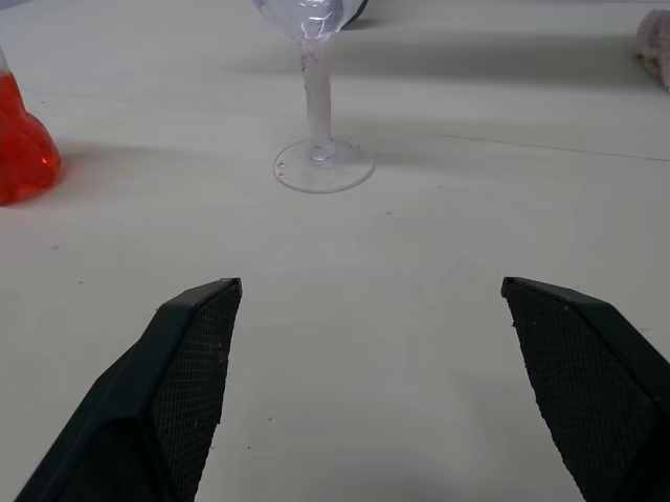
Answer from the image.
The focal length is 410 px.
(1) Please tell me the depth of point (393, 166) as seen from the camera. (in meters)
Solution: 0.30 meters.
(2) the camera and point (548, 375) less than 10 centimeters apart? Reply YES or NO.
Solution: YES.
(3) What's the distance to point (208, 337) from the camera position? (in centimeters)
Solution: 8 centimeters.
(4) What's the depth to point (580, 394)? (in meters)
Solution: 0.07 meters.
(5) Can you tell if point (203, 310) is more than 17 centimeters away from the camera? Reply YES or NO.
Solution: NO.
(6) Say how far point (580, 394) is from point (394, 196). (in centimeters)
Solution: 21 centimeters.
